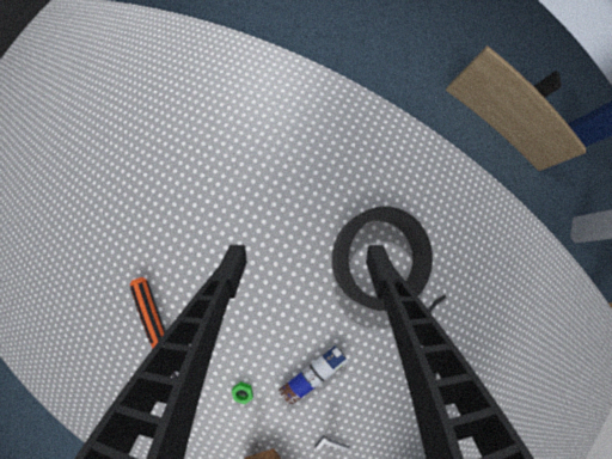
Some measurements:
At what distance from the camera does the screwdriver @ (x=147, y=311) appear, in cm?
21.8 cm
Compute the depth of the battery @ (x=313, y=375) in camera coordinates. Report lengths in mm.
227 mm
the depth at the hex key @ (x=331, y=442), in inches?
9.1 in
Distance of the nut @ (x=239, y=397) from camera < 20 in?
yep
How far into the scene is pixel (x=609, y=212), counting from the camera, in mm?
958 mm
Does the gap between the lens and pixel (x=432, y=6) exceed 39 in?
yep
